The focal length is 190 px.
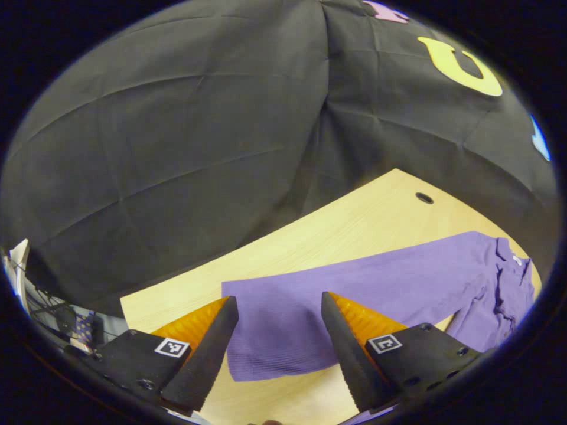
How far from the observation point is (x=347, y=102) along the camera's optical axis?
2.416 feet

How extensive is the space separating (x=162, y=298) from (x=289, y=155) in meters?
0.833

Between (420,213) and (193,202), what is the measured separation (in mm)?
719

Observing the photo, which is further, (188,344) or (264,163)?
(264,163)

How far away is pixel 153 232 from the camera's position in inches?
23.23

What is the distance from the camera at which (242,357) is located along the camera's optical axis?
11.6 centimetres

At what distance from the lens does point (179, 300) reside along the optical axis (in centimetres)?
17.4

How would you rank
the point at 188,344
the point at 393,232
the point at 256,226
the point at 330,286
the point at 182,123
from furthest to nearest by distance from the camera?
the point at 256,226 > the point at 182,123 > the point at 393,232 > the point at 330,286 > the point at 188,344

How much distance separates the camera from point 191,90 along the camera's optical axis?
0.440m

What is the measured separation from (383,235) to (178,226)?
2.268ft

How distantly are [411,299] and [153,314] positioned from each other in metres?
0.301

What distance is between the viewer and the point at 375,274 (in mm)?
201

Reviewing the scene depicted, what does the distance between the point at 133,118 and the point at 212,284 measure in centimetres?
59.1

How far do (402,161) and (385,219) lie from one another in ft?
1.836

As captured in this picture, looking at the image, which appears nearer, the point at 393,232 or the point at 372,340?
the point at 372,340

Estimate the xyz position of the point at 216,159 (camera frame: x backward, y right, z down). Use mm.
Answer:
(-643, -246, -226)

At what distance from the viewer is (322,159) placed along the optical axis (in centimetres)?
101.2

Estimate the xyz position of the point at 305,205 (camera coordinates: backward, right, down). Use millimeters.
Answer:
(-1137, 131, -47)

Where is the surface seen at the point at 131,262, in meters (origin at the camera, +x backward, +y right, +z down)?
(-0.557, -0.615, 0.227)

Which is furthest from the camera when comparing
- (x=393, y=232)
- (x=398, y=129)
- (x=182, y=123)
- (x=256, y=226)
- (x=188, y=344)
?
(x=256, y=226)

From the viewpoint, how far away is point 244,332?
0.141 m

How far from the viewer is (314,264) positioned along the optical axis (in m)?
0.225

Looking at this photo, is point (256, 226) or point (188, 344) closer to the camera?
point (188, 344)
